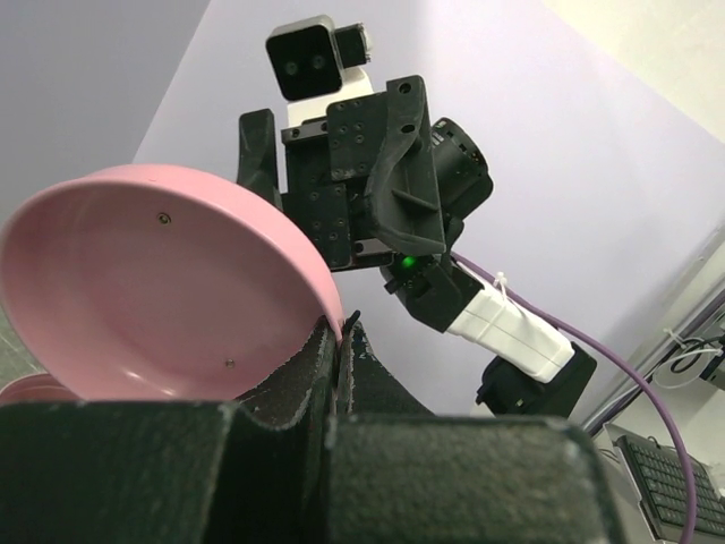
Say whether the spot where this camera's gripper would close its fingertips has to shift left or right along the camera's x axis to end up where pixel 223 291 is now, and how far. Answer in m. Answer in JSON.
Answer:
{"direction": "left", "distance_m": 0.040}

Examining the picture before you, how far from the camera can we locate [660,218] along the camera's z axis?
773mm

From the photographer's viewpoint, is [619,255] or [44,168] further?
[619,255]

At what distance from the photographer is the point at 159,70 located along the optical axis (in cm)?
77.6

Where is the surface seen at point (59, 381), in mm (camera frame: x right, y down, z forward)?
(-108, 38, 157)

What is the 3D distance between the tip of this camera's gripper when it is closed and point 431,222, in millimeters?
107

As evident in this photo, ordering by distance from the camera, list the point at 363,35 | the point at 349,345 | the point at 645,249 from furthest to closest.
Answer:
the point at 645,249, the point at 363,35, the point at 349,345

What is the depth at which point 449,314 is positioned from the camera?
14.67 inches

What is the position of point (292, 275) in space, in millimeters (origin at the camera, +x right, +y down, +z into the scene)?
(-21, 0, 137)

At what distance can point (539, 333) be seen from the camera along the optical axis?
45.4 centimetres

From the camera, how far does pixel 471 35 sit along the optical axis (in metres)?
0.745

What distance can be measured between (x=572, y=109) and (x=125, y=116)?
0.774 m

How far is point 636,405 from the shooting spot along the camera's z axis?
0.825 metres

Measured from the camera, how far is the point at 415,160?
0.801ft

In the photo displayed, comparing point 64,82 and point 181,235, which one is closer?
point 181,235

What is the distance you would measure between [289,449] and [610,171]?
2.843ft

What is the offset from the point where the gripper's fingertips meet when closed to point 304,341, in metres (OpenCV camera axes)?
(-0.014, 0.005, 0.005)

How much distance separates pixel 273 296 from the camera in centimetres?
14.6

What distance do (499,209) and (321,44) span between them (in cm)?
59.7

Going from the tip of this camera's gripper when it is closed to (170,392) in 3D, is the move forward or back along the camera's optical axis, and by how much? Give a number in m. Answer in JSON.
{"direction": "forward", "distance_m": 0.028}

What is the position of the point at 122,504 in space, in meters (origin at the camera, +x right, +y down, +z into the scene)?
(-0.016, 0.015, 0.030)

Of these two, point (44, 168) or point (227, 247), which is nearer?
point (227, 247)

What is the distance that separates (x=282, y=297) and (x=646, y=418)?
92.5 cm

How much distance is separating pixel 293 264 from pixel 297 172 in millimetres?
183

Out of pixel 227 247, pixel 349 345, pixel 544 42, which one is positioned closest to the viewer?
pixel 349 345

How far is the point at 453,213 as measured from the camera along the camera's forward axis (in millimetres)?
356

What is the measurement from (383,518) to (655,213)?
0.913 m
